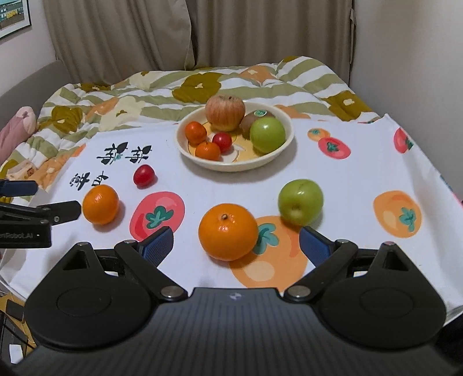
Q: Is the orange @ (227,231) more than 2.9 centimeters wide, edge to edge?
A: yes
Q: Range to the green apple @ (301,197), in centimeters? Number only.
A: 22.0
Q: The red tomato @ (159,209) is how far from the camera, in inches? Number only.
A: 10.9
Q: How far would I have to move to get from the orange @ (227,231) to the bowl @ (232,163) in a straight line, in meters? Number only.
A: 0.107
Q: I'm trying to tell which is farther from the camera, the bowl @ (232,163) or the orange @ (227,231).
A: bowl
